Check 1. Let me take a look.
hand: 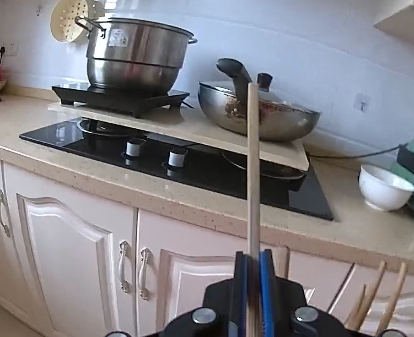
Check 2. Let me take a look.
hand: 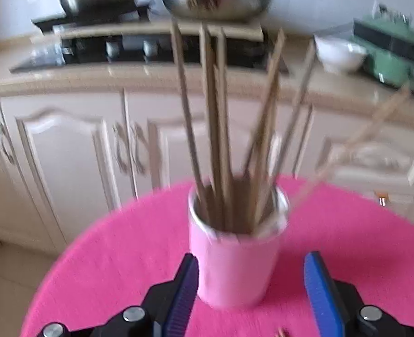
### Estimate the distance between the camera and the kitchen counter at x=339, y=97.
52.8cm

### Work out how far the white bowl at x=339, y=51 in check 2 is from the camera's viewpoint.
62.8cm

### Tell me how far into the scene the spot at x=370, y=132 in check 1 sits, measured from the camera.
87.6cm

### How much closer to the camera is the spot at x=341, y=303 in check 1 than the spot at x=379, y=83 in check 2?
20.8cm

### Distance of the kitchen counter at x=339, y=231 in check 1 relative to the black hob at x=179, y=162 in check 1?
33.9cm

